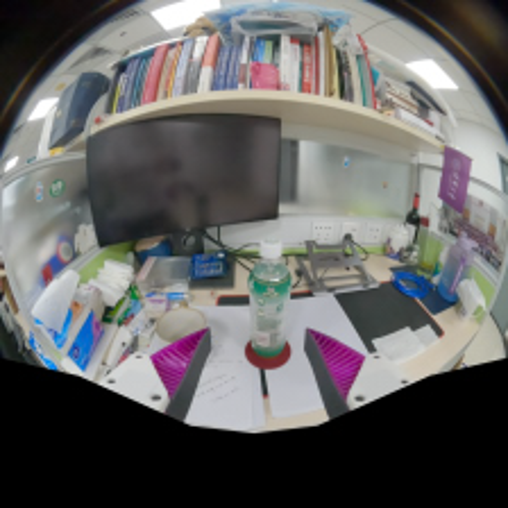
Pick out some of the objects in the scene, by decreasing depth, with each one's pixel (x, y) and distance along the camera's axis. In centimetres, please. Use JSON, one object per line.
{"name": "metal laptop stand", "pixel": [320, 257], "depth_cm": 59.9}
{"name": "blue cable coil", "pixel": [398, 277], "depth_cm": 53.7}
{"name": "black monitor", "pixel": [180, 173], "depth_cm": 45.9}
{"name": "black mat", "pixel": [379, 311], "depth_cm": 41.9}
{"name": "red round coaster", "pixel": [277, 361], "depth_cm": 32.3}
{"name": "white paper sheet", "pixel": [293, 388], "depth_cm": 27.0}
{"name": "green plastic bottle", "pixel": [271, 277], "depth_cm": 25.7}

